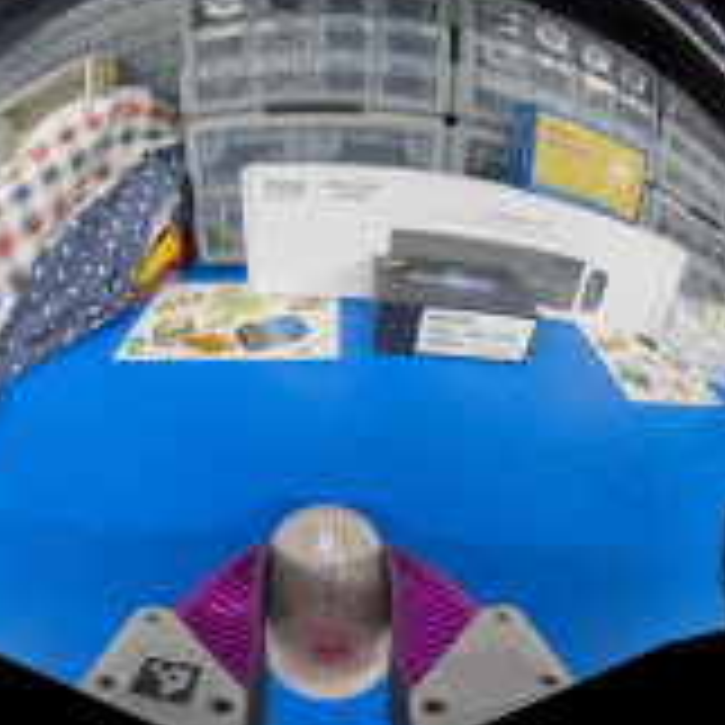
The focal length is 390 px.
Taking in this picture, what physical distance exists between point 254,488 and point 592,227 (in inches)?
16.13

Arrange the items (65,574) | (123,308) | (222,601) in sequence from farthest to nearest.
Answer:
(123,308), (65,574), (222,601)

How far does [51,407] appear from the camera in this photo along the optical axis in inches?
10.34

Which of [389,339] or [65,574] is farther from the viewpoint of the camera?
[389,339]

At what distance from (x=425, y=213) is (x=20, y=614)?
457mm

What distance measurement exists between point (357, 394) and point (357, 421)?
2.9 cm

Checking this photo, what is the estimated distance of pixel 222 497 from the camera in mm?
219

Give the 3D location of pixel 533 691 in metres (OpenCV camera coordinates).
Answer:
(0.041, 0.070, 0.057)

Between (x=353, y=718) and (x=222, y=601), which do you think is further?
(x=353, y=718)

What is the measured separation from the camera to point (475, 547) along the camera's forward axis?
20.5 cm

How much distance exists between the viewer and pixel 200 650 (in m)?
0.07

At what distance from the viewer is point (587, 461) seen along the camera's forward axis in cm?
26.2

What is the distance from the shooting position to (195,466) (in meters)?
0.23

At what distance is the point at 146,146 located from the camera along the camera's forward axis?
361mm

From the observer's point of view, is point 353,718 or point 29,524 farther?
point 29,524

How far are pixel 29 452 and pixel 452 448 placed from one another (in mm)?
328

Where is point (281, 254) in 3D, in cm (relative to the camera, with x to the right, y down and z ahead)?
(-8.0, -11.1, 38.5)

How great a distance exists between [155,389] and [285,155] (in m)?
0.28

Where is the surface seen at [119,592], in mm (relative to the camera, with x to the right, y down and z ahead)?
(-131, 124, 157)

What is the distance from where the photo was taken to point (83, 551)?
171mm

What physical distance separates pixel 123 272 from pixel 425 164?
0.34m

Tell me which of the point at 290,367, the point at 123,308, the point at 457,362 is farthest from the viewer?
the point at 123,308

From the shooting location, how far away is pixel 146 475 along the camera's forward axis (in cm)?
22.5
